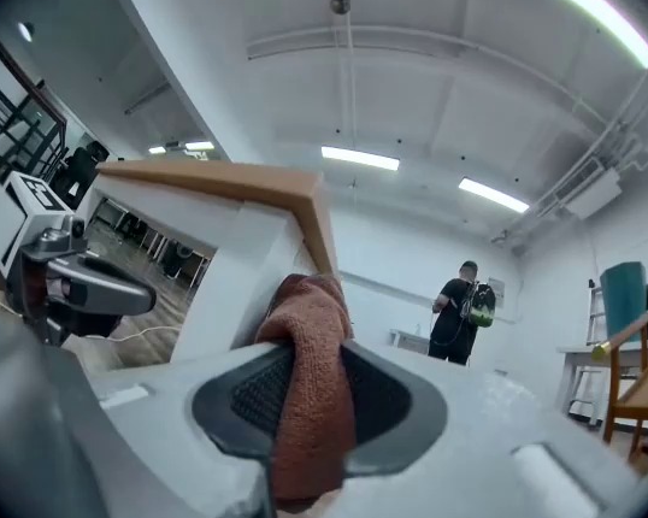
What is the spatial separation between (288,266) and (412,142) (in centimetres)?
324.0

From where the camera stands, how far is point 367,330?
121.09 inches

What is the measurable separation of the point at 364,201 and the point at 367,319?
2406mm

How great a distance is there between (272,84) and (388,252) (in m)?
3.573

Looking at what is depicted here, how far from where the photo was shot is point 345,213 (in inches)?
147.03

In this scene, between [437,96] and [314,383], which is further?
[437,96]

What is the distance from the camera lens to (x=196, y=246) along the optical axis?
0.156 metres

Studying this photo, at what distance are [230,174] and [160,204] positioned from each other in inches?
4.68

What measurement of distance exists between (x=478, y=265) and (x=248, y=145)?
4838 millimetres

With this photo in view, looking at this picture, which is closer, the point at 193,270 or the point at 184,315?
the point at 184,315

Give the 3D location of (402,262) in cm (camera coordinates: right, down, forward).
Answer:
(149.3, 6.6, 328.6)

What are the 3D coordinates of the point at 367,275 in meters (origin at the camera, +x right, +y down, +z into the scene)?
(0.814, 0.306, 3.316)

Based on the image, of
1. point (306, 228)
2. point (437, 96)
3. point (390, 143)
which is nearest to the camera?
point (306, 228)

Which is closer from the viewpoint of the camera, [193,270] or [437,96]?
[437,96]

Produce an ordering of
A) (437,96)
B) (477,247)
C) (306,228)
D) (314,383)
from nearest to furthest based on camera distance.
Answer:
(314,383) < (306,228) < (437,96) < (477,247)

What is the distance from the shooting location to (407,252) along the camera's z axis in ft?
10.893

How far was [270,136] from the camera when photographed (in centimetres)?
293.9

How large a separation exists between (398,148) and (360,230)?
1667mm

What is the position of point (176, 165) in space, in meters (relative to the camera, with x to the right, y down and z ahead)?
(-0.174, -0.108, 0.163)

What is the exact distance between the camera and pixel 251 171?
0.134 meters

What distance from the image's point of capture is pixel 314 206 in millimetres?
129

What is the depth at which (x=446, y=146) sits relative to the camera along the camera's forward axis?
7.184ft

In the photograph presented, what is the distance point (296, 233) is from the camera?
0.163 m
